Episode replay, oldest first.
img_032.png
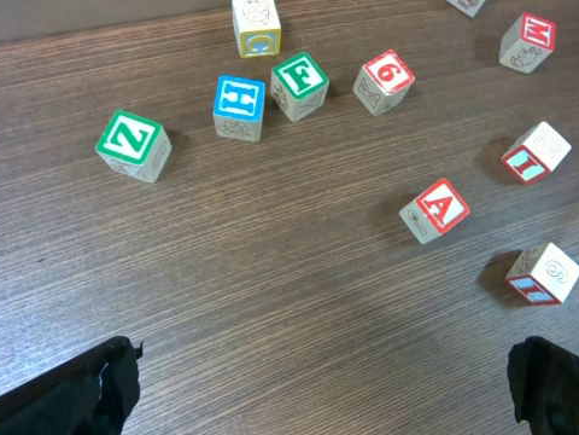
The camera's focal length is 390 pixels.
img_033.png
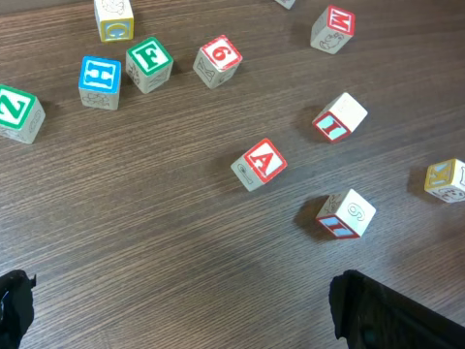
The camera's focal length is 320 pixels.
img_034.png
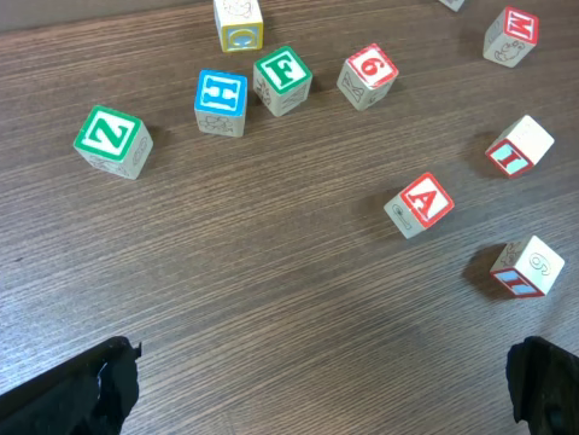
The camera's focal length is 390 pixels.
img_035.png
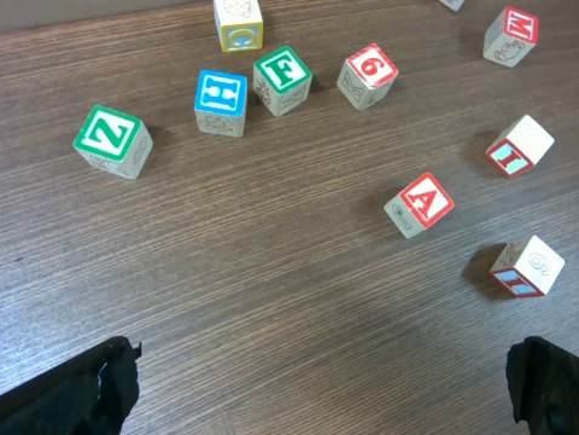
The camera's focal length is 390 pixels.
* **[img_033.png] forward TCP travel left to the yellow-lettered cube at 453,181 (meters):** 0.19
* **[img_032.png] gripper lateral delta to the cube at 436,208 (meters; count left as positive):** -0.07
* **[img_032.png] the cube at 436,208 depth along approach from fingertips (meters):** 0.16
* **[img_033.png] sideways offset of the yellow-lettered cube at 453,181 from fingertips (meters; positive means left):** -0.25
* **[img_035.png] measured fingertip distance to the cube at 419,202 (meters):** 0.18
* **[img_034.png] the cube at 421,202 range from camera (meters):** 0.25
